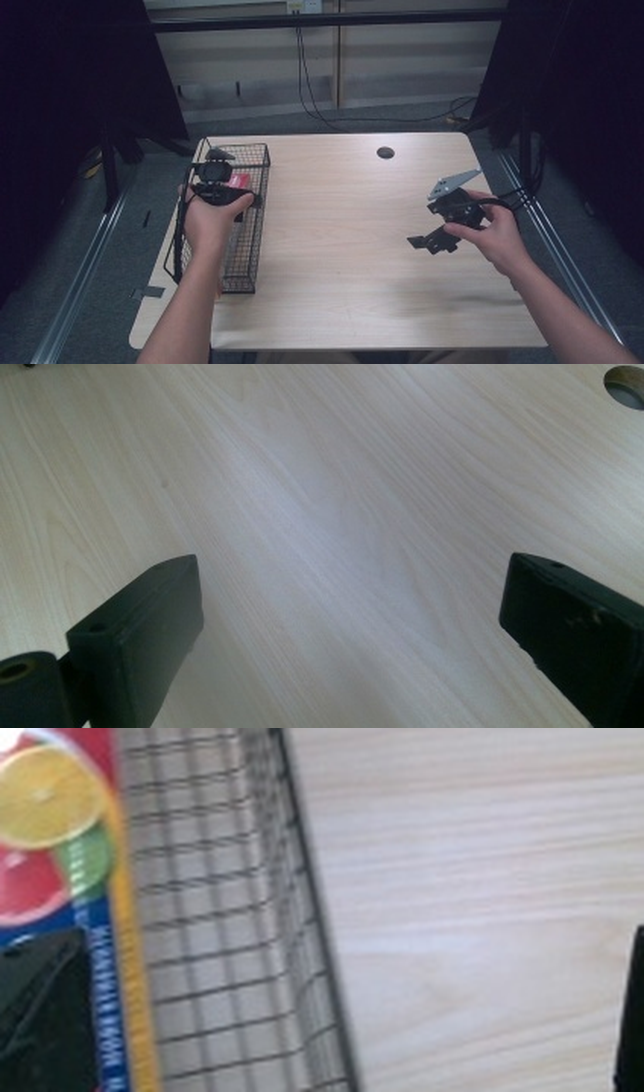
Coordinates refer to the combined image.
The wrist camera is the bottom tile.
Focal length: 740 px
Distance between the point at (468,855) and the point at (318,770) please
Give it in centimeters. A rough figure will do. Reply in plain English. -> The point at (468,855) and the point at (318,770) sit about 6 cm from each other.
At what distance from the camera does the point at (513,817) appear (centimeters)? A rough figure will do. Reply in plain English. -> The range from the camera to the point at (513,817) is 28 cm.
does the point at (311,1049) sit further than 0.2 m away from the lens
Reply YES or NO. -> YES
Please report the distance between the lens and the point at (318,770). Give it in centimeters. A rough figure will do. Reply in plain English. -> The point at (318,770) sits 27 cm from the camera.
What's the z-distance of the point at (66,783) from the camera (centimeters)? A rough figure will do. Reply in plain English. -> The range from the camera to the point at (66,783) is 18 cm.
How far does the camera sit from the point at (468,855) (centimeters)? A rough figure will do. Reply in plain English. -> Looking through the camera, the point at (468,855) is about 27 cm away.
